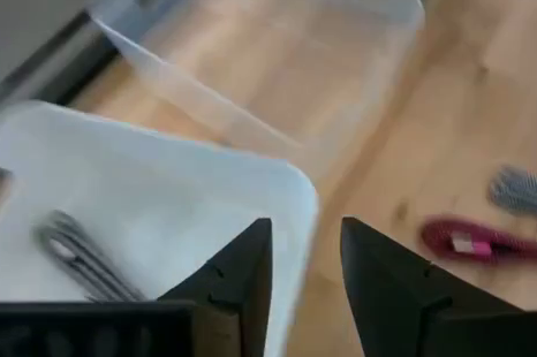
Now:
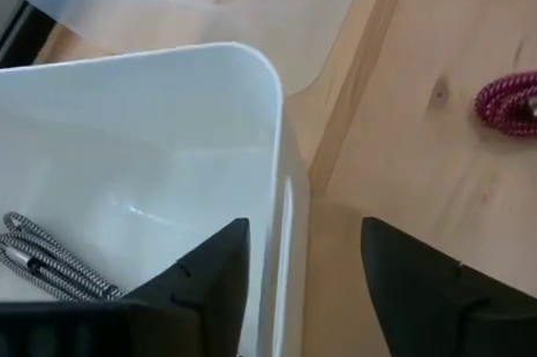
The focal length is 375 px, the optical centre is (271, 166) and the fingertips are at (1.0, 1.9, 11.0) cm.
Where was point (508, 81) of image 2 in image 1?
[444, 219]
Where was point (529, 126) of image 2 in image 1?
[450, 253]
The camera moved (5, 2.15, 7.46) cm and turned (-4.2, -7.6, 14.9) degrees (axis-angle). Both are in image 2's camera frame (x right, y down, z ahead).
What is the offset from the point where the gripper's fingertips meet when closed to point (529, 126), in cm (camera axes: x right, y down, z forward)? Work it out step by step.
Match in image 1: (450, 253)
Lens distortion: small
With the camera's turn undone = (450, 253) rotated by (4.2, 7.6, -14.9) degrees = (527, 172)
Disparity in y = 172 - 126 = 46 px
Pixels from centre = 172 - 166 = 6 px
Depth = (focal length * move down - pixels from centre * move ahead) / disparity = (375 * 2.15 - 6 * 7.46) / 46 = (806.25 - 44.76) / 46 = 761.49 / 46 = 16.6 cm
Right of the camera ~ 11.6 cm
Down from the camera ~ -1.8 cm
Offset = (right, down, depth) - fingertips = (11.6, -1.8, 16.6) - (1.0, 1.9, 11.0) = (10.6, -3.7, 5.6) cm
Between the fingers? no
